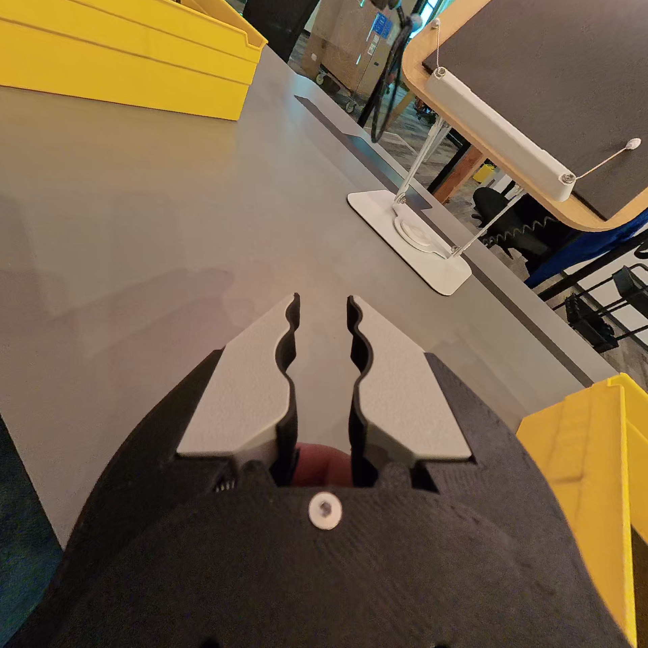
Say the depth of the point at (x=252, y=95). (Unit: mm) About 501 mm
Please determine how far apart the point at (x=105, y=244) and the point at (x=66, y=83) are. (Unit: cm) About 20.7 cm
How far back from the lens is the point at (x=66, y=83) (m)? About 0.266 m
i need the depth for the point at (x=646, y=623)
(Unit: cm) About 21.7 cm
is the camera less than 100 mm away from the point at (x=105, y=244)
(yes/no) No
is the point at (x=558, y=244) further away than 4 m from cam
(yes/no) No
